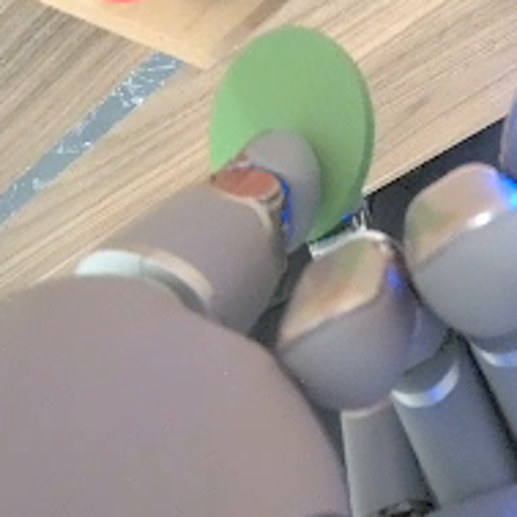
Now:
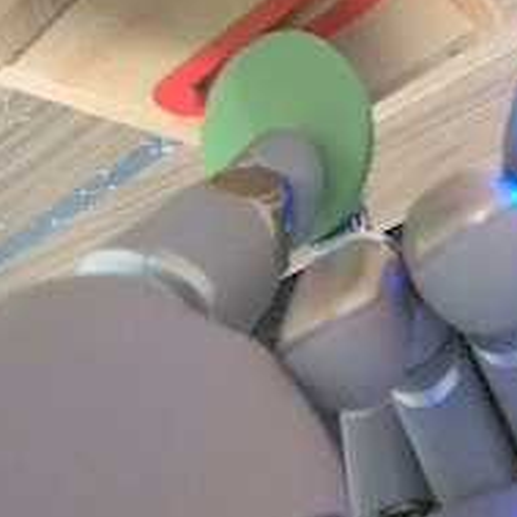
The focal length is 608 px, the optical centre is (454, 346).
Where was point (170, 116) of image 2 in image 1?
[103, 2]
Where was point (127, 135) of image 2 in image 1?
[96, 83]
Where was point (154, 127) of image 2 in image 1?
[86, 14]
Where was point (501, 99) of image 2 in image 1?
[462, 42]
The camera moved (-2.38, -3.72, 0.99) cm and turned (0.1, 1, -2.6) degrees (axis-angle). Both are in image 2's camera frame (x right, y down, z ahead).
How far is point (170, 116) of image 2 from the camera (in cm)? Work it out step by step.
Same point in image 1: (103, 2)
Lens distortion: small, but non-square pixels can throw off triangulation
Depth ≈ 15.7 cm
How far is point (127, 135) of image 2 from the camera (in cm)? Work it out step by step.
Same point in image 1: (96, 83)
Lens distortion: small, but non-square pixels can throw off triangulation
Depth ≈ 30.3 cm
